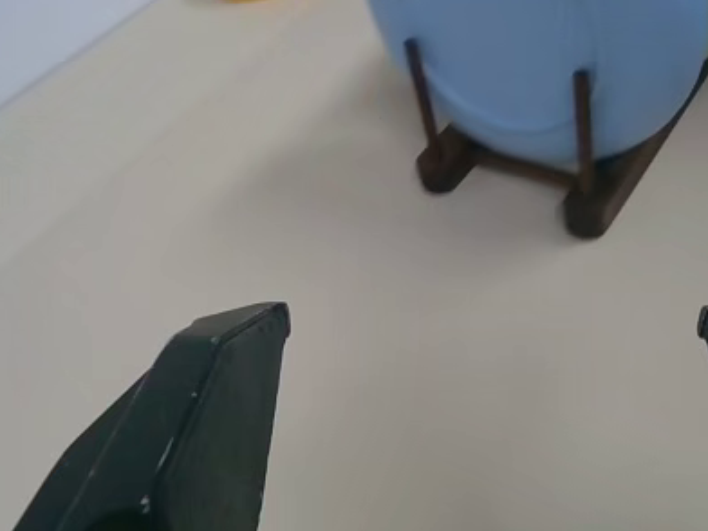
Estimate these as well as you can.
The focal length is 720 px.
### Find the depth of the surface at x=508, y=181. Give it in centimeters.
Approximately 40.0 cm

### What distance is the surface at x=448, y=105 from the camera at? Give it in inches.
Approximately 14.4 in

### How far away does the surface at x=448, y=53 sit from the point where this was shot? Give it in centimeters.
Approximately 34.0 cm

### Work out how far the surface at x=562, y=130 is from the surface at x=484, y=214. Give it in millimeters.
Approximately 72 mm

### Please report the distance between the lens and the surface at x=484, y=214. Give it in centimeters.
Approximately 38.7 cm

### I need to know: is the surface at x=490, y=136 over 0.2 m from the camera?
Yes

